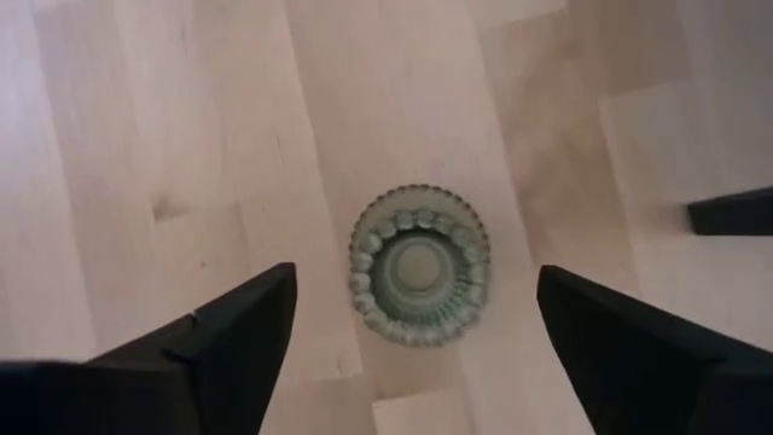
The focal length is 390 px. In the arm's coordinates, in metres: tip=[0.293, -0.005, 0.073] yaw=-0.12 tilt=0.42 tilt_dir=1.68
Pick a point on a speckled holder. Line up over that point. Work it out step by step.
Speckled holder: at (419, 251)
Going straight down, the gripper lands at: (424, 263)
Offset right in the image ≈ -0.003 m
Offset up in the image ≈ 0.006 m
Image right, in the arm's axes = (cos(yaw), sin(yaw)) = (cos(-0.12), sin(-0.12)) = (0.993, -0.120)
Image up, in the arm's axes = (-sin(yaw), cos(yaw)) = (0.120, 0.993)
Move = offset right · image right + offset up · image up = -0.003 · (0.993, -0.120) + 0.006 · (0.120, 0.993) = (-0.002, 0.006) m
Goal = tip + move = (0.293, -0.005) + (-0.002, 0.006) = (0.291, 0.001) m
Length of the move = √((-0.002)² + 0.006²) = 0.006 m
Lined up before the move (within 0.02 m)? 0.006 < 0.02, so yes
